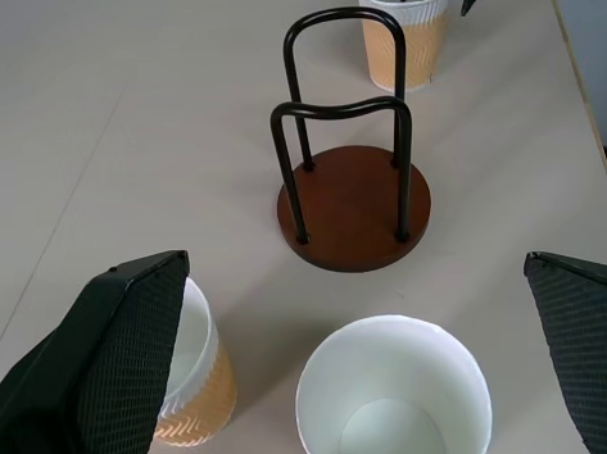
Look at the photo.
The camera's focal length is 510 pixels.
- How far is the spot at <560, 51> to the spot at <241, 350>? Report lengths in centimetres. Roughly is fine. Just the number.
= 36
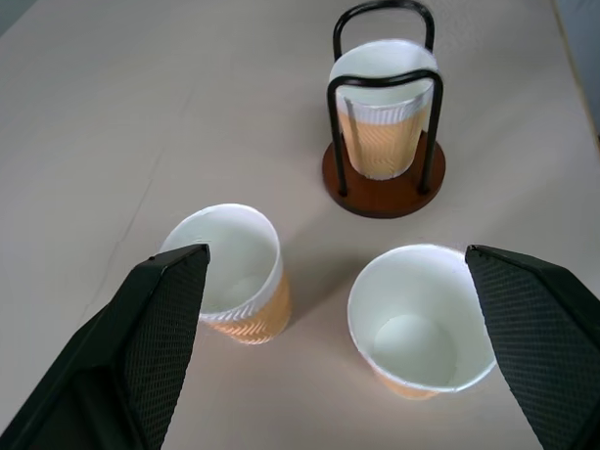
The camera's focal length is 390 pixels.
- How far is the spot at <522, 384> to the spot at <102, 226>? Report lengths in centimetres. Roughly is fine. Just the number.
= 37
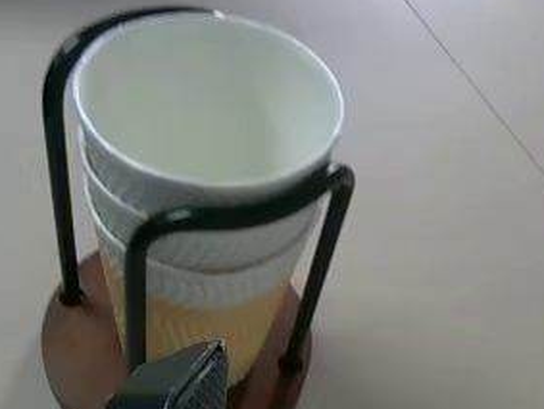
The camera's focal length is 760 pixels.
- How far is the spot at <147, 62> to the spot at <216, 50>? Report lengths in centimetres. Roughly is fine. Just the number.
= 2
